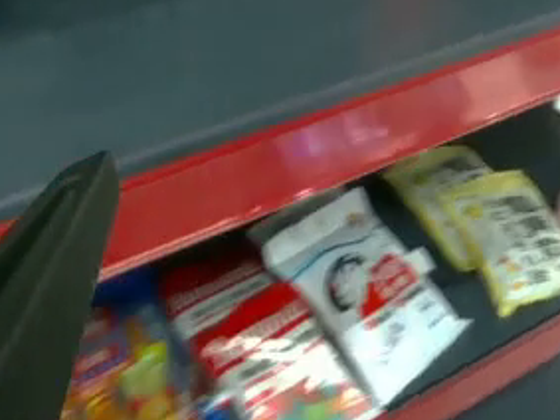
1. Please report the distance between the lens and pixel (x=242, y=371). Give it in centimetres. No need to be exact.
That's 64 centimetres.
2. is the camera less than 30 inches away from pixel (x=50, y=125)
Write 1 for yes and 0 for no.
1
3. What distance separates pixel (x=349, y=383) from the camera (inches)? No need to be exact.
25 inches.
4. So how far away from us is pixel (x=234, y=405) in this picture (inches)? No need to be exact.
I'd estimate 25 inches.
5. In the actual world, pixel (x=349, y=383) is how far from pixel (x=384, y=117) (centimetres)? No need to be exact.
Around 38 centimetres.
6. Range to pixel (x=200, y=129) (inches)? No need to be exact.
Maybe 12 inches.
